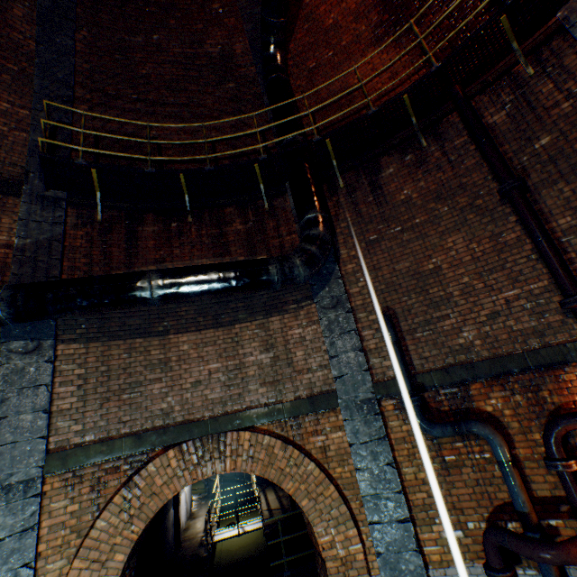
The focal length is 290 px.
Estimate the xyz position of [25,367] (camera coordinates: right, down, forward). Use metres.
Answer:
(-4.20, 1.26, 4.61)

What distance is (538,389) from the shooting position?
4.41 metres

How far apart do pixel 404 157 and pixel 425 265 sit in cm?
251

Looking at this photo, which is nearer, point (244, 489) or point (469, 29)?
point (469, 29)

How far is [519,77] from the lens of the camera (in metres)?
5.12

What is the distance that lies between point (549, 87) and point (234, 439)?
26.5 ft

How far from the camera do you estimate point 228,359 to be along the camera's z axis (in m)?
5.83

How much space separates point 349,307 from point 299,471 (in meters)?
3.09

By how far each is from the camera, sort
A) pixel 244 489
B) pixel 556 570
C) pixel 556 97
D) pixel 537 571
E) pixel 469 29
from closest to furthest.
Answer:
pixel 556 570, pixel 537 571, pixel 556 97, pixel 469 29, pixel 244 489

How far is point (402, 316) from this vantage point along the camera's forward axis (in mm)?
5578

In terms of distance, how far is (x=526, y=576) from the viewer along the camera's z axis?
407 cm

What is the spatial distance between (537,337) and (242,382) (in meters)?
5.08

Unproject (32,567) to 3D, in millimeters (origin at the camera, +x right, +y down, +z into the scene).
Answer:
(-3428, 3729, 3855)

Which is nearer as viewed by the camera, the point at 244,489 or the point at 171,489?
the point at 171,489

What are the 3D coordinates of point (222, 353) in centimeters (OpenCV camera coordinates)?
(-134, 133, 585)

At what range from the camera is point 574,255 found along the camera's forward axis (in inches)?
172

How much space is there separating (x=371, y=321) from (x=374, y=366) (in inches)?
34.2

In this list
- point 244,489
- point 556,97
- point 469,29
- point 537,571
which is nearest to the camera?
point 537,571

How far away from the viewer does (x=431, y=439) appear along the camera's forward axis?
490 centimetres

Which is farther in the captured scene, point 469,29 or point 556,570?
point 469,29

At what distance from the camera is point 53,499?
14.2 ft

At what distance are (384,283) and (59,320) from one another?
618cm

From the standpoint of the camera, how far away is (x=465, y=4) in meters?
5.74
